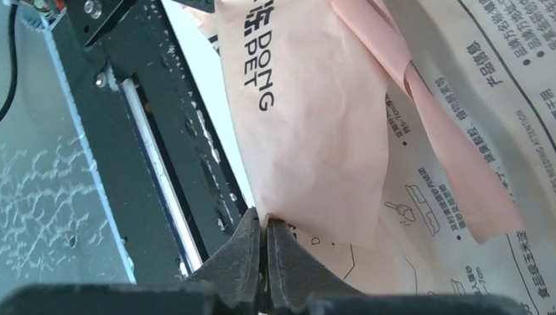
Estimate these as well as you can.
Prompt: What's the camera's distance to the point at (428,7) in m? Digits only.
Response: 0.169

Prompt: Say whether the point at (425,222) sits closer to the lens than the point at (192,28) does. (Y/N)
Response: Y

Prompt: i need the depth for the point at (447,84)
I need it in m. Digits only.
Response: 0.167

Prompt: Depth reading at the point at (121,123) in m? Digits only.
Response: 0.280

Prompt: Looking at this photo, what's the depth of the point at (102,66) in m? Digits only.
Response: 0.286

